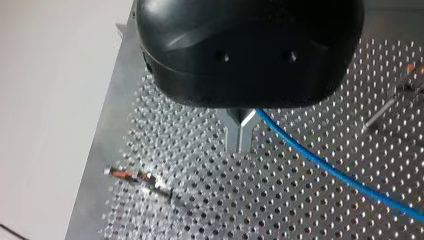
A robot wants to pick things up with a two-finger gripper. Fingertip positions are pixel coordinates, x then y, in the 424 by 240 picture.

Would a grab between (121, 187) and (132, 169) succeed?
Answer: Yes

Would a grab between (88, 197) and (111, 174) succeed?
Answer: No

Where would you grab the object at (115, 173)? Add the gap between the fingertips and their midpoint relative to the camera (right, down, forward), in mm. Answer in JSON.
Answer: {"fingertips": [[118, 191], [135, 165]], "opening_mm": 31, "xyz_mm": [-89, 53, 310]}

